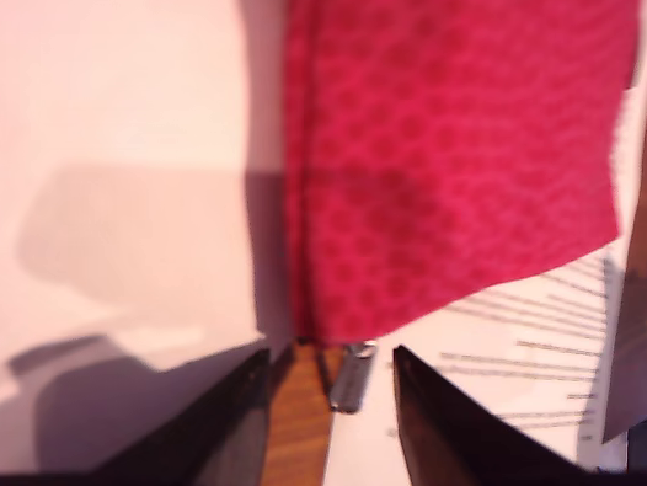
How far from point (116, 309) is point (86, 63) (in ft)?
0.162

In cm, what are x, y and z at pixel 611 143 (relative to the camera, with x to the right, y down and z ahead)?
(11.6, -4.0, 22.8)

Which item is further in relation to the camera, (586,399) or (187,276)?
(586,399)

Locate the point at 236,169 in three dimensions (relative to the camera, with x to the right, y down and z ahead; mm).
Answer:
(-21, -18, 133)

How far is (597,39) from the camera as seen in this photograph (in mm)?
177

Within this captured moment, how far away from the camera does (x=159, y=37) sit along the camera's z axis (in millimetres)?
119

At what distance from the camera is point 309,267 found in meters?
0.130

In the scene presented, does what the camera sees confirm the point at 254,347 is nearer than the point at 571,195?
Yes

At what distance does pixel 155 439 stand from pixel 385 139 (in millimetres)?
79

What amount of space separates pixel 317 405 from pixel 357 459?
26 millimetres

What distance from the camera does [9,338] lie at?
10.0cm

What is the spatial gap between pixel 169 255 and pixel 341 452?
0.080 m

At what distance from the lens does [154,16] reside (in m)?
0.118

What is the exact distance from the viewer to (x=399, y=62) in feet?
0.413

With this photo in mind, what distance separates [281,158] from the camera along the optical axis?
0.467ft

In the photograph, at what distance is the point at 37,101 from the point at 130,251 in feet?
0.110

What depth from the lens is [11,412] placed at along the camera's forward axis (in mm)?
100

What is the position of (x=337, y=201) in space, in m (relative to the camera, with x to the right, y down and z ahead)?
(0.003, -0.010, 0.129)

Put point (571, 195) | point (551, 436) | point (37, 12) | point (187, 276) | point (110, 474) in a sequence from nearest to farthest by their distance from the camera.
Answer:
point (110, 474) < point (37, 12) < point (187, 276) < point (571, 195) < point (551, 436)

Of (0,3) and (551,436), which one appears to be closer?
(0,3)

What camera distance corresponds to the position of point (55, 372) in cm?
10.6

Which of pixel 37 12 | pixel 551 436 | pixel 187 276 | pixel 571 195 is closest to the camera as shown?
pixel 37 12

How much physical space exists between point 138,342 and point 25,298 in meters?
0.024
